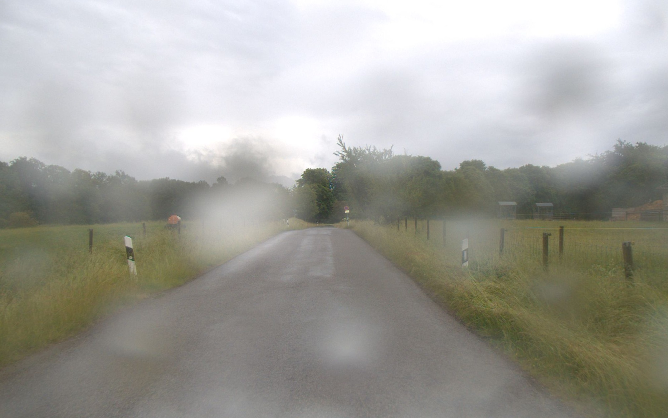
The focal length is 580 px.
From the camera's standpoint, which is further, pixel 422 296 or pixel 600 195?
pixel 600 195

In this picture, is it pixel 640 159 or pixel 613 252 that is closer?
pixel 613 252

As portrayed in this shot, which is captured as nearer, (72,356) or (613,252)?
(72,356)

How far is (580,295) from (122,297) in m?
7.15

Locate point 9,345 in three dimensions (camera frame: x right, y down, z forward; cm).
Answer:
(-366, 147, 658)

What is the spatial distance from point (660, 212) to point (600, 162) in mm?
10832

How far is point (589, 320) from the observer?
24.0 ft

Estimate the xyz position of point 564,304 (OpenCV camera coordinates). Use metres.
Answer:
(3.11, 1.23, 7.75)

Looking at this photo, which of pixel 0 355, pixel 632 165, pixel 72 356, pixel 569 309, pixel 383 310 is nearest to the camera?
pixel 0 355

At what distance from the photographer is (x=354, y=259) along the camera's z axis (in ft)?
58.2

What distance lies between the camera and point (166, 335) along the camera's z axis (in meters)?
7.34

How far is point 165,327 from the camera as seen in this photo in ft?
26.0

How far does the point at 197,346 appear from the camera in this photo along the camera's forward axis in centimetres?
662

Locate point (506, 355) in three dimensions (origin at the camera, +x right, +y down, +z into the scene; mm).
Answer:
(2042, 1653, 6806)

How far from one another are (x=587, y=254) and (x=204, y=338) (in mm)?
13124

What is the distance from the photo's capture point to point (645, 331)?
6.16 metres

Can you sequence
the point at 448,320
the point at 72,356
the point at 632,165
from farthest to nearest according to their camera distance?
the point at 632,165
the point at 448,320
the point at 72,356

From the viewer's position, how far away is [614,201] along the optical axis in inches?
2640

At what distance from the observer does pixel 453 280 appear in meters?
10.2

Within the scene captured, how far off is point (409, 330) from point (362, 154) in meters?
50.5

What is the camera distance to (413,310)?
9016 millimetres

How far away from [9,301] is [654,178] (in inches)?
2813

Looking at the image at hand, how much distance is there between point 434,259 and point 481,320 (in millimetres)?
4860
